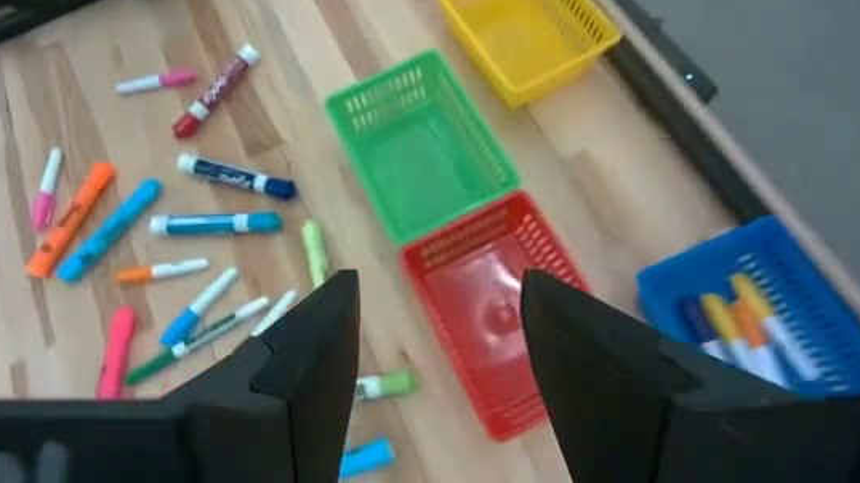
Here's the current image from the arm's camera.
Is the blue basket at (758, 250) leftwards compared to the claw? nope
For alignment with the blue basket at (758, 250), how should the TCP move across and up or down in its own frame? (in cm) 27 right; 12 down
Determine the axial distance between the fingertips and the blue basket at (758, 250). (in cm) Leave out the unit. 26
